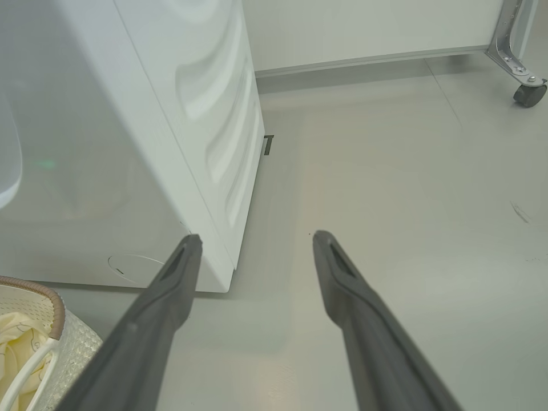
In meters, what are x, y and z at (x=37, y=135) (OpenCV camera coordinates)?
(-0.191, -0.057, 0.215)

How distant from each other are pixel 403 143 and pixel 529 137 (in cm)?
24.7

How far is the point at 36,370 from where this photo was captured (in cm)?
26.6

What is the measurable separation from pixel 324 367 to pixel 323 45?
2.370 ft

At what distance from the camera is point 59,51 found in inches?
6.40

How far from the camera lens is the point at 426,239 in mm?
468

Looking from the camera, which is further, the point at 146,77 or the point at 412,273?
the point at 412,273

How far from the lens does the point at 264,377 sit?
367mm

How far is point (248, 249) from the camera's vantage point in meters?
0.502

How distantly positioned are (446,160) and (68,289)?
30.21 inches

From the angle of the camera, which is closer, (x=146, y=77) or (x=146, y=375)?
(x=146, y=375)

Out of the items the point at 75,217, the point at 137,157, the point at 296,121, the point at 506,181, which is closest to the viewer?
the point at 137,157

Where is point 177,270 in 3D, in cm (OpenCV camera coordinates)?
(-3.0, 2.1, 8.8)

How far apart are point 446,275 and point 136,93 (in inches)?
18.02

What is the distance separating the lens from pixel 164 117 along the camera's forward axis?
0.821ft

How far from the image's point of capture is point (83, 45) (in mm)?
163

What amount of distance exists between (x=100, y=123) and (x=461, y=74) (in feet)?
2.997

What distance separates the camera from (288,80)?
89.8 cm

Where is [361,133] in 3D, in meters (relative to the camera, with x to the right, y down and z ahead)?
(0.205, -0.169, 0.676)

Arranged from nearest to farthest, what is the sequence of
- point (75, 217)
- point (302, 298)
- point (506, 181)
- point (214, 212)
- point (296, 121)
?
point (75, 217), point (214, 212), point (302, 298), point (506, 181), point (296, 121)

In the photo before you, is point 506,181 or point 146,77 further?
point 506,181

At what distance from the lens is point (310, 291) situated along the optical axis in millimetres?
435

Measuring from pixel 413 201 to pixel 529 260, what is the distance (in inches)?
7.15
